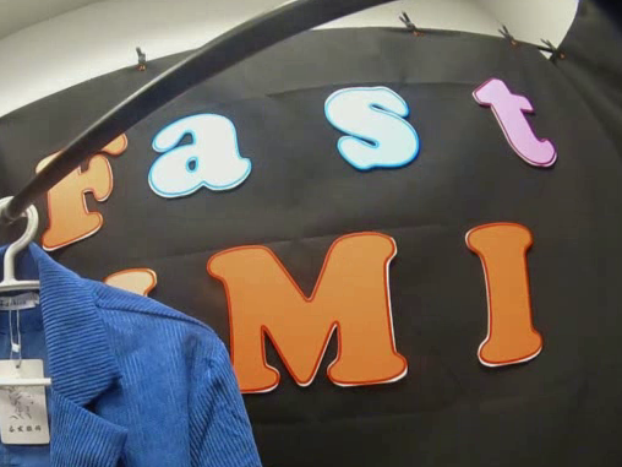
Input: Would point column 386, row 283 be farther from the viewpoint than point column 115, row 128? Return a boolean.
Output: true
Input: Please give distance of point column 115, row 128 from point column 420, row 251.
Output: 69.0 centimeters
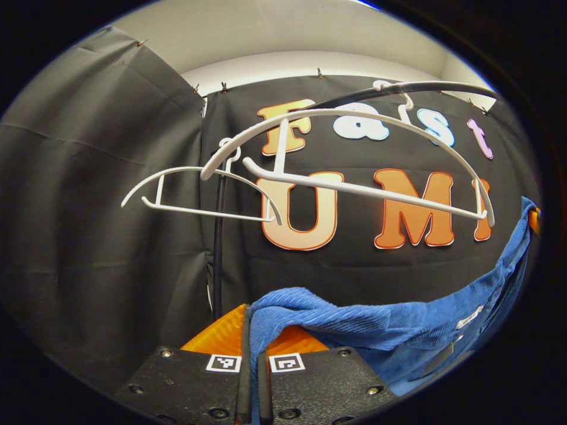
Input: Would point column 260, row 88 be farther from the viewpoint than point column 318, row 283? Return a boolean.
Output: true
Input: Please give distance of point column 309, row 156 from point column 318, row 283.
Output: 52.1 centimeters
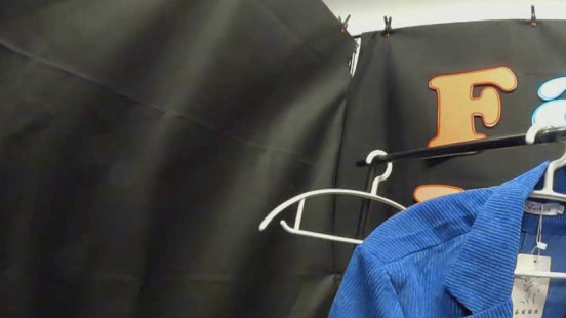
Input: Would point column 428, row 53 be farther from the viewpoint than point column 373, row 56? Return a boolean.
Output: false
Input: Please give distance of point column 348, row 4 from point column 331, row 67.
Output: 146.5 centimeters
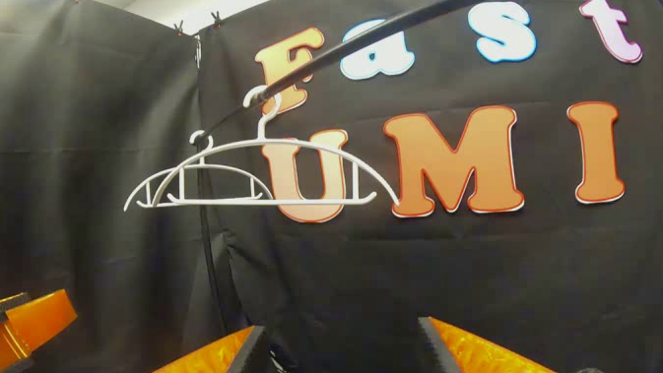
Input: Would point column 171, row 279 be farther from the viewpoint than point column 527, row 294? Return a boolean.
Output: true
Input: Please give distance of point column 171, row 279 from point column 527, row 294.
Output: 122.7 centimeters
